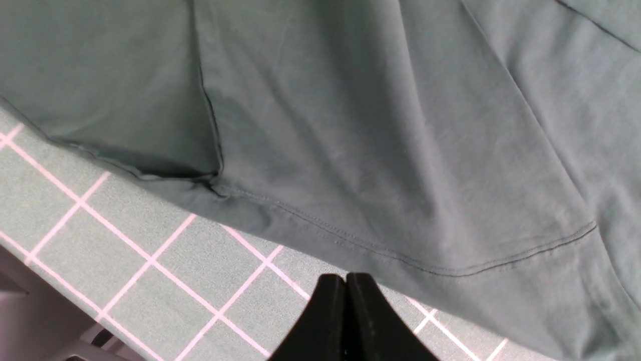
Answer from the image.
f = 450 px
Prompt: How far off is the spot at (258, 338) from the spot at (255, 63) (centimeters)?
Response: It's about 15.7 centimeters.

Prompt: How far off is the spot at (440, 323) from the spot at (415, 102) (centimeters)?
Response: It's about 13.8 centimeters.

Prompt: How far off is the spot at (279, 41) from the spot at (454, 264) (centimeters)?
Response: It's about 16.7 centimeters.

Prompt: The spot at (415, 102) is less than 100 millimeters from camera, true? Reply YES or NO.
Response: NO.

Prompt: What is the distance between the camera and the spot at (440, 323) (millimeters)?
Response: It's roughly 287 millimeters from the lens.

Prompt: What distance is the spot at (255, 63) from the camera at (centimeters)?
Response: 25.1 centimeters from the camera.

